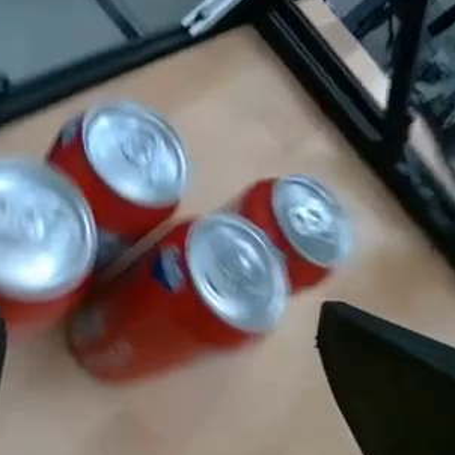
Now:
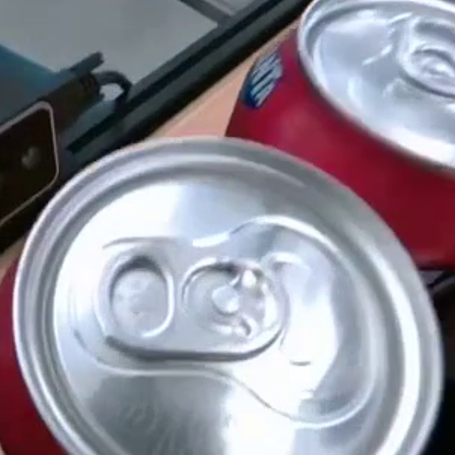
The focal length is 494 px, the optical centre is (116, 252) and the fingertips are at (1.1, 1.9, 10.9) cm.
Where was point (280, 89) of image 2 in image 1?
[72, 144]
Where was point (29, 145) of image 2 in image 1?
out of view
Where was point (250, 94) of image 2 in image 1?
[58, 139]
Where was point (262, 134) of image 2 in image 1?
[61, 161]
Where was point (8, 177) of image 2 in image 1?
out of view
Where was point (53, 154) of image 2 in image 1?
out of view
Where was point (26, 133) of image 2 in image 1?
out of view
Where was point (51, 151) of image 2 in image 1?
out of view
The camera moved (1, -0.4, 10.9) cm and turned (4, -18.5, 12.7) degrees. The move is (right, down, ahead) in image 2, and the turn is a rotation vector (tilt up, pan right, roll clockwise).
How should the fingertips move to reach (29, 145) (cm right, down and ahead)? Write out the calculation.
Match in image 1: out of view, so can't triangulate
Depth by eye ≈ 17.1 cm
Right of the camera = (x - centre x) · depth / focal length = (29 - 116) · 17.1 / 494 = -3.0 cm
Down from the camera = (y - centre y) · depth / focal length = (145 - 252) · 17.1 / 494 = -3.7 cm
From the fingertips = (right, down, depth) - fingertips = (-3.0, -3.7, 17.1) - (1.1, 1.9, 10.9) = (-4.1, -5.6, 6.2) cm
Between the fingers? no
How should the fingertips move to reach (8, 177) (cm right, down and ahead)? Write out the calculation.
Match in image 1: out of view, so can't triangulate
Depth by eye ≈ 17.2 cm
Right of the camera = (x - centre x) · depth / focal length = (8 - 116) · 17.2 / 494 = -3.8 cm
Down from the camera = (y - centre y) · depth / focal length = (177 - 252) · 17.2 / 494 = -2.6 cm
From the fingertips = (right, down, depth) - fingertips = (-3.8, -2.6, 17.2) - (1.1, 1.9, 10.9) = (-4.9, -4.5, 6.3) cm
Between the fingers? no
